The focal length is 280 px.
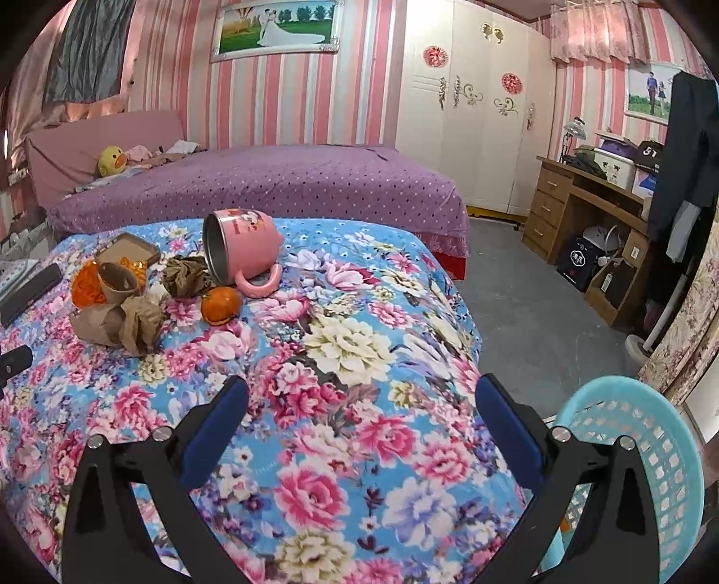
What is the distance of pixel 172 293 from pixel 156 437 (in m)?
0.208

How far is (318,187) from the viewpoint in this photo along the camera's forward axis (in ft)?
2.834

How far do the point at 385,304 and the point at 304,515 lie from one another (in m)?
0.182

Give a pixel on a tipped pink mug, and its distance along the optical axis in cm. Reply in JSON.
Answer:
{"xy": [243, 245], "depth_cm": 23.9}

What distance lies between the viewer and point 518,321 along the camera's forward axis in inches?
42.91

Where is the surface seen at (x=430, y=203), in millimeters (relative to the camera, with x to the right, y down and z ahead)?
(247, -321, 912)

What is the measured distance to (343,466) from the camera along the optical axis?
129mm

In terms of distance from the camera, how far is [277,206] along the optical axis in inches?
34.57

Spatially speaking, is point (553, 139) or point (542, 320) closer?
point (542, 320)

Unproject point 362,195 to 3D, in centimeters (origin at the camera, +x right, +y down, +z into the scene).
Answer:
(0.8, -33.3, 88.8)

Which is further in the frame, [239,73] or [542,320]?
[239,73]

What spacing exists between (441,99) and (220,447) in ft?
8.156

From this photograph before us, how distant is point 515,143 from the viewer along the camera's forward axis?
6.513ft

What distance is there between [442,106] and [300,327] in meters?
2.367

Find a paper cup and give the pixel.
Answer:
[118,281]

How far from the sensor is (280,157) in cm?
126.0

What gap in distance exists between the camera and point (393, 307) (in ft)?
0.798

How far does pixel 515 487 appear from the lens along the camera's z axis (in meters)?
0.116

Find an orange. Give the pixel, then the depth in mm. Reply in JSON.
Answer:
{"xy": [220, 305], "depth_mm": 212}

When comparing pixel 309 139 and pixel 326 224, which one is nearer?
pixel 326 224
